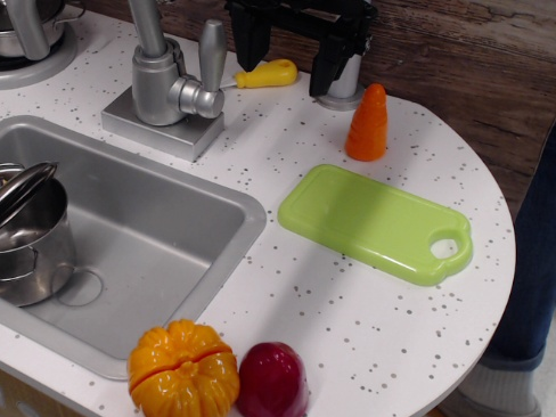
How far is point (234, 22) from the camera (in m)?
0.463
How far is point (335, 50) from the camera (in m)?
0.432
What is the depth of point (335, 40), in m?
0.428
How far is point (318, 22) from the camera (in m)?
0.443
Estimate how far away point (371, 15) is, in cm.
41.6
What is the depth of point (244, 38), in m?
0.467
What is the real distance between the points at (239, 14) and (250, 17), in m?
0.007
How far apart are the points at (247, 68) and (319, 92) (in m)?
0.056
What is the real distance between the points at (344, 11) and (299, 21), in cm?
3.5
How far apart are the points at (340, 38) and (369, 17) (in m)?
0.021
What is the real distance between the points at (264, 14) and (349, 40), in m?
0.060
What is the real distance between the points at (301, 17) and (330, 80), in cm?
4.4
